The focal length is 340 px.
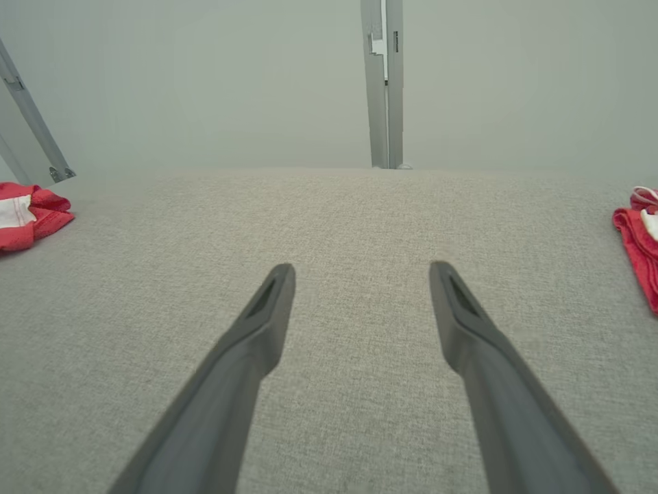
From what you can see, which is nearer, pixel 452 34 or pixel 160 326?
pixel 160 326

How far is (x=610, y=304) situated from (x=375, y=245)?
17.0 cm

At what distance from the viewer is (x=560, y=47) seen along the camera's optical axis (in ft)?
1.814

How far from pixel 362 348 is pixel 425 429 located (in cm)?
5.8

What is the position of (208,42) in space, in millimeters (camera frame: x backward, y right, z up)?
(-730, -258, 441)

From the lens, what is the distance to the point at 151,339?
24.3 centimetres

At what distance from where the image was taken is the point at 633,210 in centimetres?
26.2

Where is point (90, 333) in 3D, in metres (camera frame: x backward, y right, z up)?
(-0.257, -0.177, -0.064)

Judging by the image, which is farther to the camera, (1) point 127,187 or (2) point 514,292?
(1) point 127,187

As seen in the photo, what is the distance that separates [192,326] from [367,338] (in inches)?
4.92

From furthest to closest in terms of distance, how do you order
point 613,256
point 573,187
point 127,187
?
point 127,187
point 573,187
point 613,256

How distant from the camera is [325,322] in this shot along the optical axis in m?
0.231

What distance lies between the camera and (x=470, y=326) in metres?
0.080

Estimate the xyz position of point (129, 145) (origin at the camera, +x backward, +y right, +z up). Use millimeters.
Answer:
(-963, -556, 283)

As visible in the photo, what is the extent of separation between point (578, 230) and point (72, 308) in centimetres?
43.0

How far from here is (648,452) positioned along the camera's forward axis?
0.144 m

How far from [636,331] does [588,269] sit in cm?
5.9

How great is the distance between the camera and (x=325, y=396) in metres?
0.191

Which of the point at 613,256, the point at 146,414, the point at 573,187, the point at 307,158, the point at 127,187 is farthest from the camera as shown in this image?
the point at 307,158

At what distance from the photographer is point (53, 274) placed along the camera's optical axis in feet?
1.074

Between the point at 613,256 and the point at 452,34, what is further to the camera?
the point at 452,34

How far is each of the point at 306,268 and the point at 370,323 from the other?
78 millimetres

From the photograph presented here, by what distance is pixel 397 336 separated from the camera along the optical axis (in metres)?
0.214
